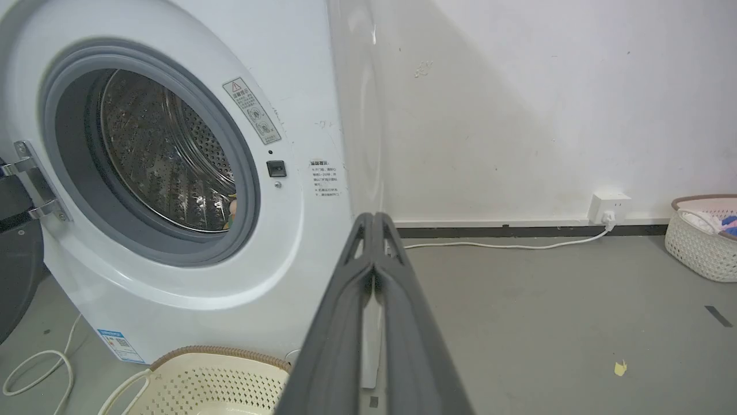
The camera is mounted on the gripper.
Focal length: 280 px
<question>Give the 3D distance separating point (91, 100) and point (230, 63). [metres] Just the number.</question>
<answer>0.296</answer>
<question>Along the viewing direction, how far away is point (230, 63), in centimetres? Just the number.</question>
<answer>31.1</answer>
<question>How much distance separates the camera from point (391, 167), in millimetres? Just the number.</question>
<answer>903</answer>
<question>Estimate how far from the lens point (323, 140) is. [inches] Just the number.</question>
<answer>12.6</answer>
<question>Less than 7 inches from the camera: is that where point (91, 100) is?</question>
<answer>No.</answer>
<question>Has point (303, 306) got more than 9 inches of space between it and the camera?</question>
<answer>Yes.</answer>
